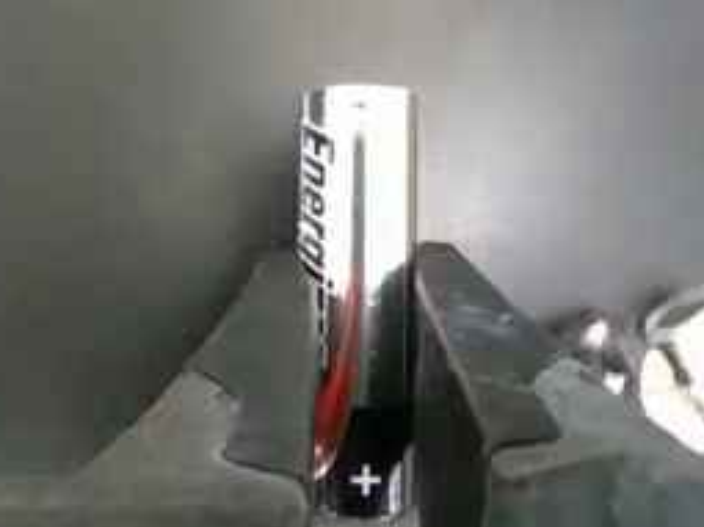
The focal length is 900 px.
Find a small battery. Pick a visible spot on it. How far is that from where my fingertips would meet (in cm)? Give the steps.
Where the fingertips would meet: at (316, 296), depth ≈ 10.9 cm
Small battery: at (357, 117), depth ≈ 11.1 cm
Ahead = object depth − fingertip depth = 11.1 − 10.9 = 0.2 cm
Right of the fingertips ≈ 0.5 cm
Down from the fingertips ≈ -2.2 cm
Straight-line distance = √(ahead² + right² + down²) = √(0.2² + 0.5² + (-2.2)²) = 2.3 cm
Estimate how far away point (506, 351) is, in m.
0.077
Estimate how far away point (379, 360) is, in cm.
8.7
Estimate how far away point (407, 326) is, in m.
0.082
